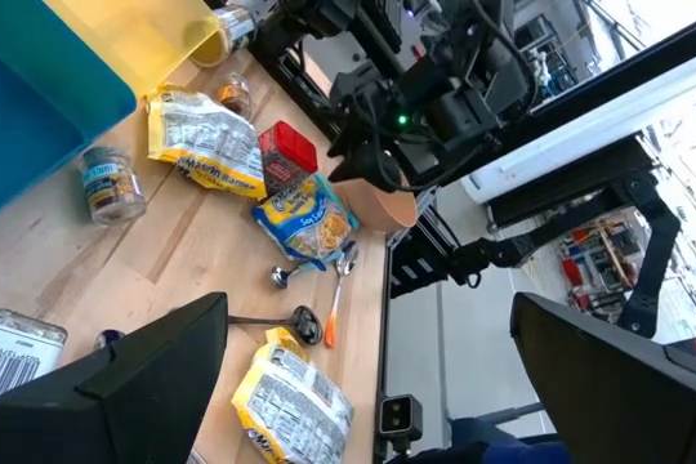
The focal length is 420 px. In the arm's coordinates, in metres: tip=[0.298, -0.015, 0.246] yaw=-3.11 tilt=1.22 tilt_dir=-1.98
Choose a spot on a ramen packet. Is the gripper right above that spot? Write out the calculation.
Ramen packet: at (307, 221)
Where the gripper would land: (19, 447)
Offset right in the picture ≈ 0.192 m
Offset up in the picture ≈ 0.277 m
Picture right, in the arm's axes = (cos(yaw), sin(yaw)) = (cos(-3.11), sin(-3.11)) = (-1.000, -0.032)
Picture up, in the arm's axes = (-sin(yaw), cos(yaw)) = (0.032, -1.000)
Move = offset right · picture right + offset up · picture up = 0.192 · (-1.000, -0.032) + 0.277 · (0.032, -1.000) = (-0.183, -0.283) m
Target = tip + move = (0.298, -0.015) + (-0.183, -0.283) = (0.115, -0.298) m
Length of the move = √((-0.183)² + (-0.283)²) = 0.337 m
Lined up (within 0.02 m)? 0.337 ≥ 0.02, so no
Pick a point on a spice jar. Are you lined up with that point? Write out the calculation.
Spice jar: at (115, 197)
Where the gripper would land: (19, 447)
Offset right in the picture ≈ -0.016 m (as if seen from straight overhead; perspective puts the point's pixel right of the landing spot)
Offset up in the picture ≈ 0.171 m
Picture right, in the arm's axes = (cos(yaw), sin(yaw)) = (cos(-3.11), sin(-3.11)) = (-1.000, -0.032)
Picture up, in the arm's axes = (-sin(yaw), cos(yaw)) = (0.032, -1.000)
Move = offset right · picture right + offset up · picture up = -0.016 · (-1.000, -0.032) + 0.171 · (0.032, -1.000) = (0.021, -0.170) m
Target = tip + move = (0.298, -0.015) + (0.021, -0.170) = (0.319, -0.185) m
Length of the move = √(0.021² + (-0.170)²) = 0.171 m
Lined up (within 0.02 m)? 0.171 ≥ 0.02, so no
